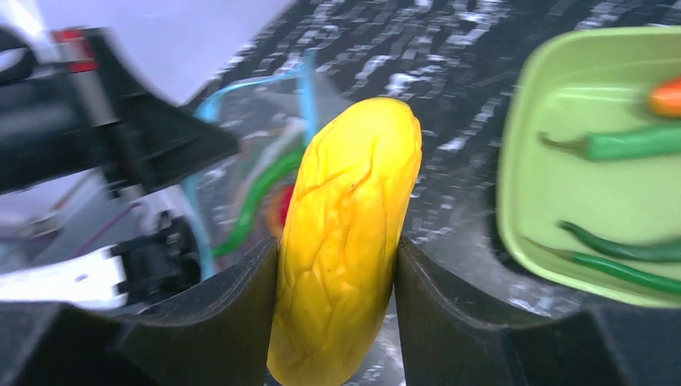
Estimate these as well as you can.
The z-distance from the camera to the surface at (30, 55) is 19.2 centimetres.
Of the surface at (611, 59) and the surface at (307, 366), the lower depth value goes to the surface at (307, 366).
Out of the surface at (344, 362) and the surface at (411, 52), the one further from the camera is the surface at (411, 52).
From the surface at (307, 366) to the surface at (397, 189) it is 7.2 centimetres.
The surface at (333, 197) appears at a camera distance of 11.7 centimetres.
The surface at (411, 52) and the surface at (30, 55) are 45.1 centimetres apart.
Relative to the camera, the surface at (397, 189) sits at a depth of 12.4 centimetres.
